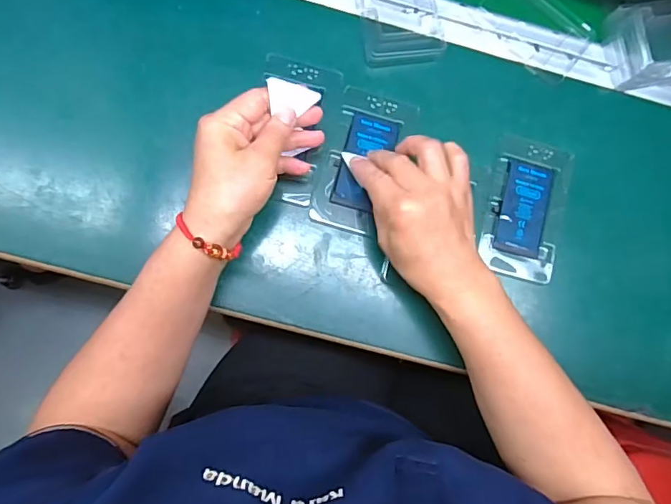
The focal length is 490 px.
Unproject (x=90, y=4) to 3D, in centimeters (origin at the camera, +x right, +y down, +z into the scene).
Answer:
(-22.7, -23.0, 44.7)

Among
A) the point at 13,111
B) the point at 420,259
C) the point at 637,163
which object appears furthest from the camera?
the point at 637,163

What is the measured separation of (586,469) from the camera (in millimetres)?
371

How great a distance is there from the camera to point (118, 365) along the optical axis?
1.172 feet

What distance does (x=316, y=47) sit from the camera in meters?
0.451

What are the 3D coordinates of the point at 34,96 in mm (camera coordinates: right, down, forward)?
(-270, -140, 434)

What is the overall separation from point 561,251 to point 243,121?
1.014 feet

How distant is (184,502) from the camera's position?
0.232m

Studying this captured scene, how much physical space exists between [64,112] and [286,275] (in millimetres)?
247

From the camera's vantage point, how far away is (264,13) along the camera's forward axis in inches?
17.98

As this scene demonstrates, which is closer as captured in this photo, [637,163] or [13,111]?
[13,111]

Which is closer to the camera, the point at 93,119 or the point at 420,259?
the point at 420,259

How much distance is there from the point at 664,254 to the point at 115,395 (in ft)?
1.635

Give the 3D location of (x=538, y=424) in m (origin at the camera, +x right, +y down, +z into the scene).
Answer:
(0.155, 0.131, 0.383)

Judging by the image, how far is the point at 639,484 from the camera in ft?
1.254

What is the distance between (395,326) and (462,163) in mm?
152

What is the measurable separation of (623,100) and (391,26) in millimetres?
236

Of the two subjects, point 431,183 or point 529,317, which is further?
point 529,317

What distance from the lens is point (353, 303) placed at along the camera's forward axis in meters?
0.441

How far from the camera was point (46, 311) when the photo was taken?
1.146 m

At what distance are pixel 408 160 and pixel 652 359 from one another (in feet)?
0.981

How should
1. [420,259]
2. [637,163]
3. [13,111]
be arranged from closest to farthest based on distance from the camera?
[420,259] → [13,111] → [637,163]

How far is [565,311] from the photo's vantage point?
0.455 metres
